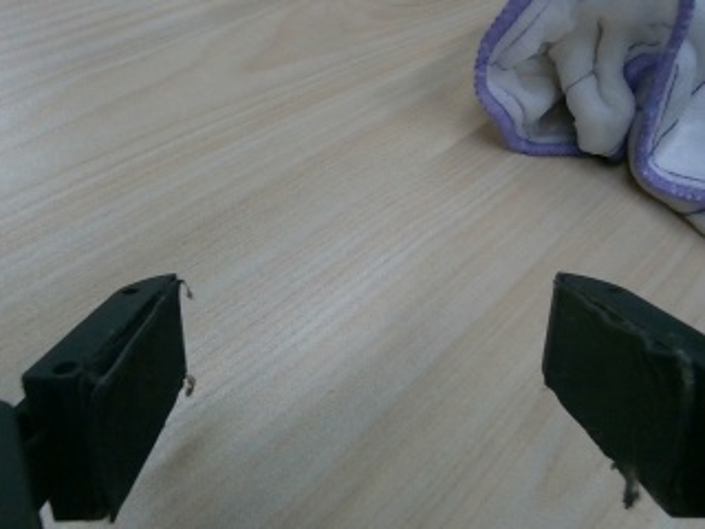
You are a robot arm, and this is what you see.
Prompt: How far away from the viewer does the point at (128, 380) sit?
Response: 7.0 centimeters.

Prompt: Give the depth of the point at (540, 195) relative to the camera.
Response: 18.7 centimeters.

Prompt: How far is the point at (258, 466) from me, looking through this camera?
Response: 11.1 centimeters.

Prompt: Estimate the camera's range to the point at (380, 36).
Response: 22.7 centimeters.

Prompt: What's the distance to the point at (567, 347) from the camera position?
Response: 8.8 centimeters.

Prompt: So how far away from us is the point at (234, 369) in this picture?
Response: 12.3 centimeters.

